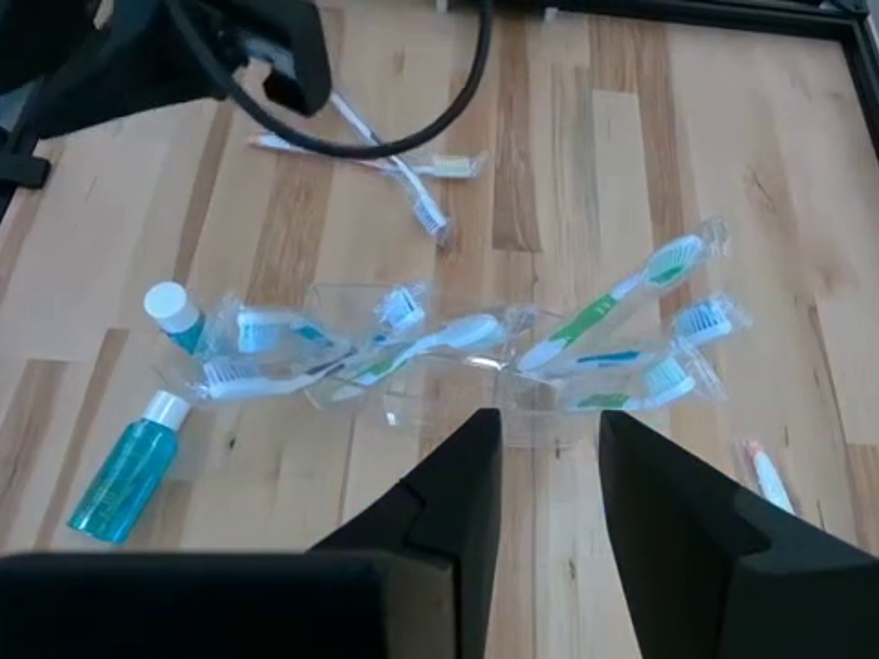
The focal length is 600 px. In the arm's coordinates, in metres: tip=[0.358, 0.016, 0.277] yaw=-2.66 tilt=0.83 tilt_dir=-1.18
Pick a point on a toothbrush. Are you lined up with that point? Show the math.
Toothbrush: at (671, 264)
Spot straight below the gripper: (462, 572)
Offset right in the image ≈ 0.079 m
Offset up in the image ≈ 0.115 m
Image right, in the arm's axes = (cos(yaw), sin(yaw)) = (cos(-2.66), sin(-2.66)) = (-0.886, -0.463)
Image up, in the arm's axes = (-sin(yaw), cos(yaw)) = (0.463, -0.886)
Move = offset right × image right + offset up × image up = 0.079 × (-0.886, -0.463) + 0.115 × (0.463, -0.886) = (-0.017, -0.138) m
Goal = tip + move = (0.358, 0.016) + (-0.017, -0.138) = (0.341, -0.122) m
Length of the move = √((-0.017)² + (-0.138)²) = 0.139 m
Lined up (within 0.02 m)? 0.139 ≥ 0.02, so no
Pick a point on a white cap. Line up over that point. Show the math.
White cap: at (171, 310)
Spot straight below the gripper: (462, 572)
Offset right in the image ≈ -0.168 m
Offset up in the image ≈ 0.122 m
Image right, in the arm's axes = (cos(yaw), sin(yaw)) = (cos(-2.66), sin(-2.66)) = (-0.886, -0.463)
Image up, in the arm's axes = (-sin(yaw), cos(yaw)) = (0.463, -0.886)
Move = offset right × image right + offset up × image up = -0.168 × (-0.886, -0.463) + 0.122 × (0.463, -0.886) = (0.205, -0.030) m
Goal = tip + move = (0.358, 0.016) + (0.205, -0.030) = (0.563, -0.014) m
Length of the move = √(0.205² + (-0.030)²) = 0.207 m
Already lined up (within 0.02 m)? 0.207 ≥ 0.02, so no
